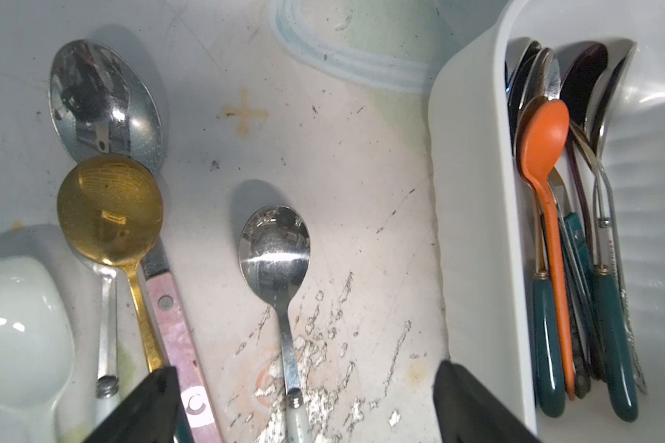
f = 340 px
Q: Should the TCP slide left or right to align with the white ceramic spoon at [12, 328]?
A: Left.
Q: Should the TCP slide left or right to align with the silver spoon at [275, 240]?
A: Left.
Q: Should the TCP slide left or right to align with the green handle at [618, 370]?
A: Right.
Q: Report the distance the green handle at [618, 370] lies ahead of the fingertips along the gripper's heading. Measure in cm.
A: 7.2 cm.
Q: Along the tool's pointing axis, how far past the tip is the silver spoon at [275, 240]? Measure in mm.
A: 67 mm.
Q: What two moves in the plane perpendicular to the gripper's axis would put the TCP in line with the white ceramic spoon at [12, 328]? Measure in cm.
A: 11.9 cm to the left; 2.5 cm down.
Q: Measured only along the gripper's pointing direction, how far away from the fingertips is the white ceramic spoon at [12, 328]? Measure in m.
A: 0.034 m.
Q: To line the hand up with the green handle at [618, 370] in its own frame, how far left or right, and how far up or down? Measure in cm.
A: 19.0 cm to the right; 10.5 cm down.
